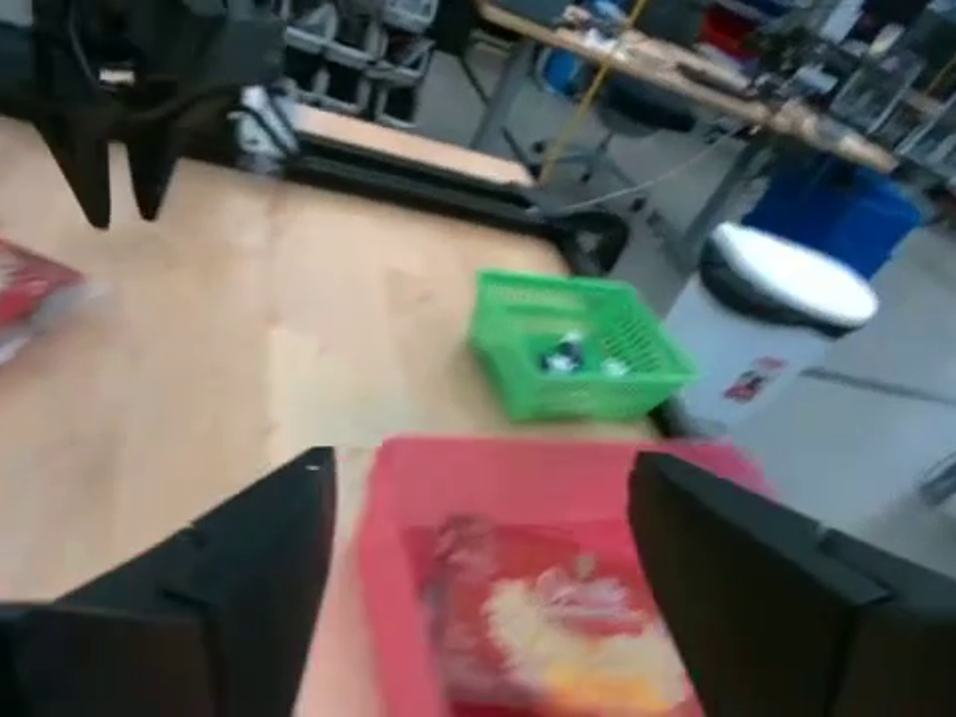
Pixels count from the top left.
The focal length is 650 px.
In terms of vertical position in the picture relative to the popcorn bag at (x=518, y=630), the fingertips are further up.
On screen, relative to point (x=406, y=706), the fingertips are higher.
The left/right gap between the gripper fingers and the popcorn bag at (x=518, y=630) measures 3.5 cm right.
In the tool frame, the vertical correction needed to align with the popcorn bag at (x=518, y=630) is 15.7 cm down.
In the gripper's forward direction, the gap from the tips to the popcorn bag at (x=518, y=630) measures 13.2 cm.
